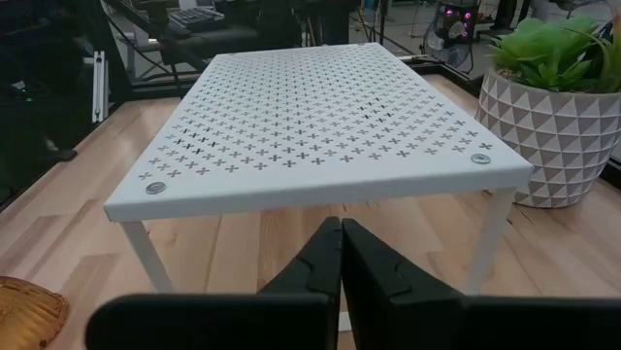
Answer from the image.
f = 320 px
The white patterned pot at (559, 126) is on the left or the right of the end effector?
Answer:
right
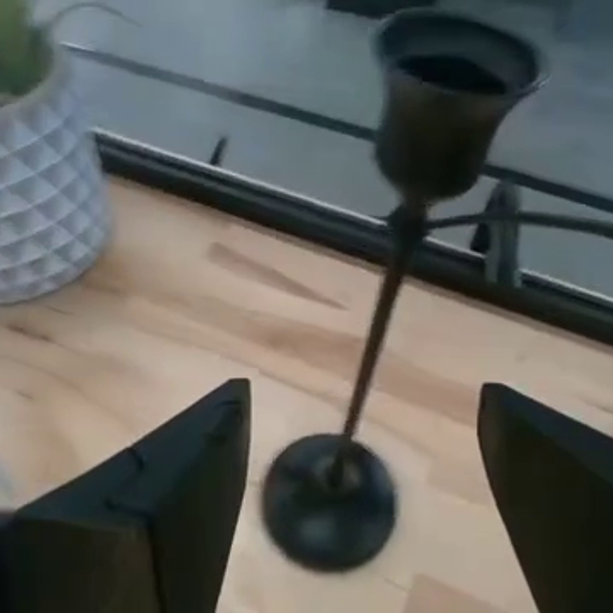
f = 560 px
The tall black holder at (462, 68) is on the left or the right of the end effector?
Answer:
right
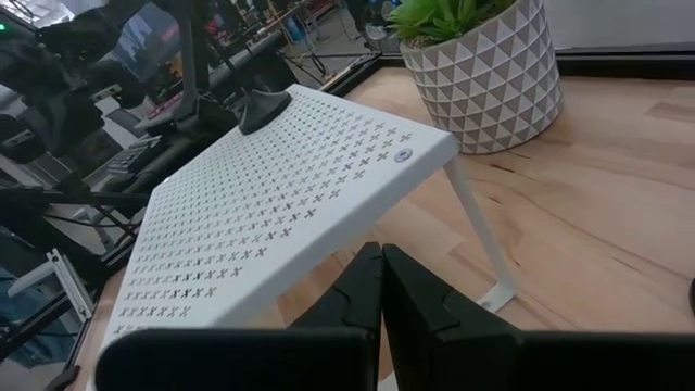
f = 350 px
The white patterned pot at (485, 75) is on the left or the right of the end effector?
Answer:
right
